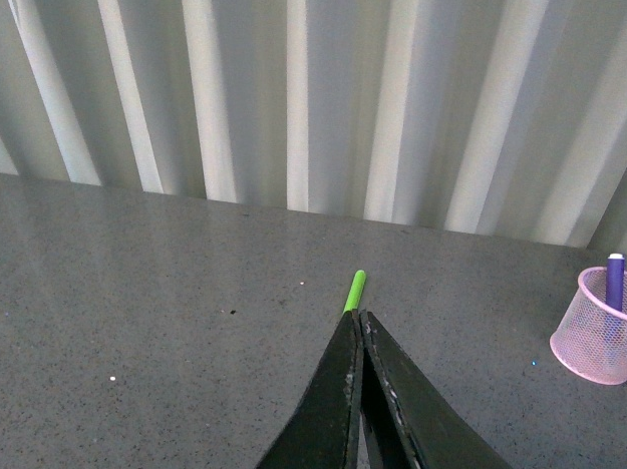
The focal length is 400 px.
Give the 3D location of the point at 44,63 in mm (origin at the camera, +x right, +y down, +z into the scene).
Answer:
(-442, -281, 660)

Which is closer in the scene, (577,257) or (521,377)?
(521,377)

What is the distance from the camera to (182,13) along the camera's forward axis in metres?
0.61

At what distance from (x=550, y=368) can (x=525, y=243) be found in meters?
0.29

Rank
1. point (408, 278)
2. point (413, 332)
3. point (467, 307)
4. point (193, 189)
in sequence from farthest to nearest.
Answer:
point (193, 189), point (408, 278), point (467, 307), point (413, 332)

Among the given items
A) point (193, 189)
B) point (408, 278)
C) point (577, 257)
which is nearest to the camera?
point (408, 278)

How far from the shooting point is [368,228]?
69.2 cm

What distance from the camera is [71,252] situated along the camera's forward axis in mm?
599

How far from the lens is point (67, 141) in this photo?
75.3cm

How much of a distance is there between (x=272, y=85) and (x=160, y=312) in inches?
15.38

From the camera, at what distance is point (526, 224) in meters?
0.70

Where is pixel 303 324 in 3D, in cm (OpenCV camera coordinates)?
(-1.2, 10.9, 48.3)

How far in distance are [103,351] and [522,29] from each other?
2.093 feet

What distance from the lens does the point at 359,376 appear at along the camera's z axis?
0.07 meters

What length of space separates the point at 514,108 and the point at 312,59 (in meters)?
0.30

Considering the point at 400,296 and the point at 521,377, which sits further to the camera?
the point at 400,296

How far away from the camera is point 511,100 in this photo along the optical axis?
0.56 meters

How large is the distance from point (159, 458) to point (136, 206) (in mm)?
502

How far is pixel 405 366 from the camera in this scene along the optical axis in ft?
0.25

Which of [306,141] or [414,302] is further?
[306,141]

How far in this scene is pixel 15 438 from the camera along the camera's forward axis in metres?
0.35

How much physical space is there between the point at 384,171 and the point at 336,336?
597mm

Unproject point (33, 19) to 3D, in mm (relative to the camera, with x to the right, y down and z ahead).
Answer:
(-432, -332, 622)
